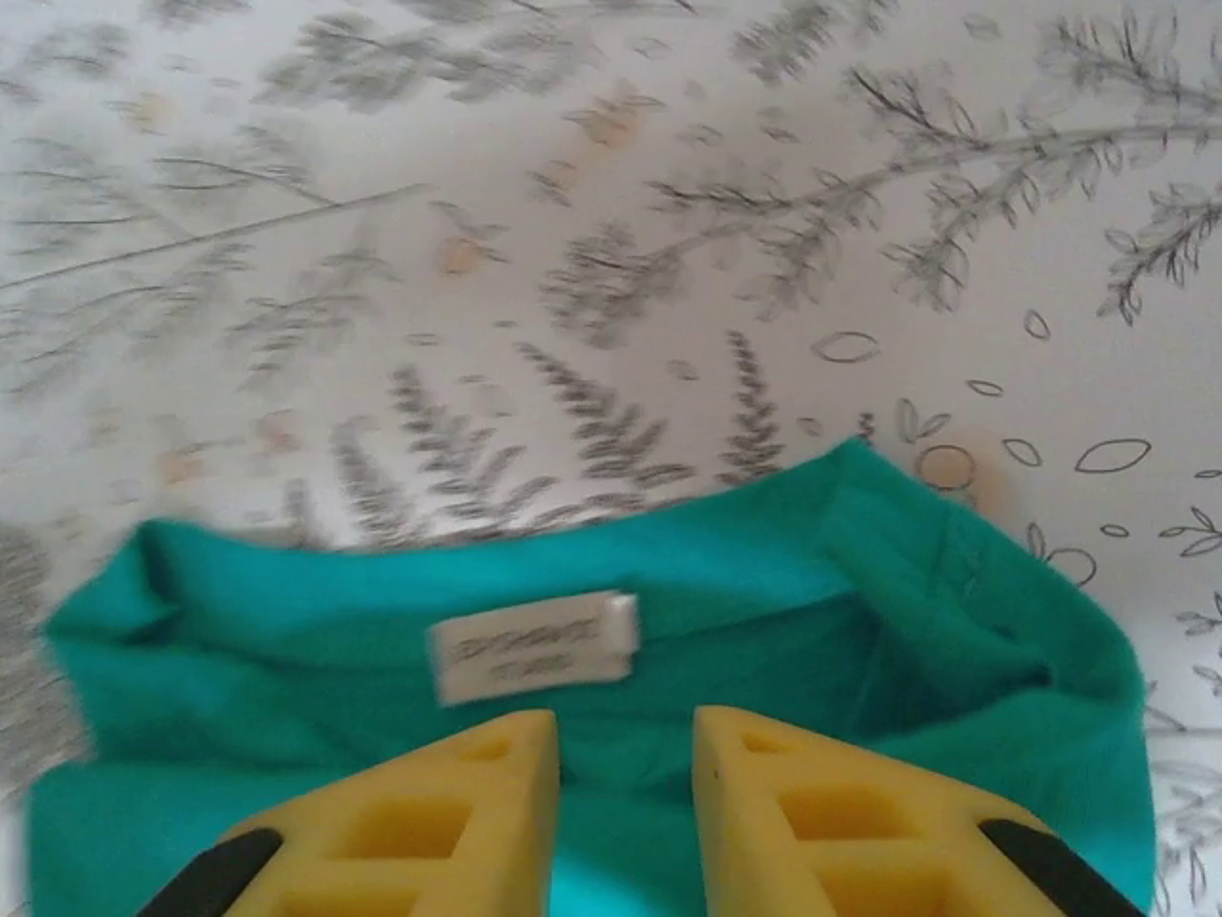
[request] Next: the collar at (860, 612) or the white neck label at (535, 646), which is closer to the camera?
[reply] collar
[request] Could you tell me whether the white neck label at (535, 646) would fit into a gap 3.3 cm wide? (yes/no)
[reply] Yes.
